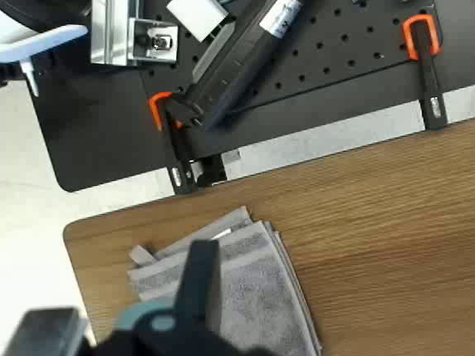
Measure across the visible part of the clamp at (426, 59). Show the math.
True span ≈ 11.3 cm
Edges: (416, 14), (443, 127)
Apparent span = sqrt((443 - 416)^2 + (127 - 14)^2) = 116 px
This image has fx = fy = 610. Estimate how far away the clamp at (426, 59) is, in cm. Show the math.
Distance = focal length * true span / apparent span = 610 * 11.3 / 116 = 59.4 cm
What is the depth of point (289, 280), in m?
0.64
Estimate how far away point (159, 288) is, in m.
0.68
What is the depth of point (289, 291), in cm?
63.8
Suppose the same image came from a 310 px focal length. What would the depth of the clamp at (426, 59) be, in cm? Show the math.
Distance = focal length * true span / apparent span = 310 * 11.3 / 116 = 30.2 cm
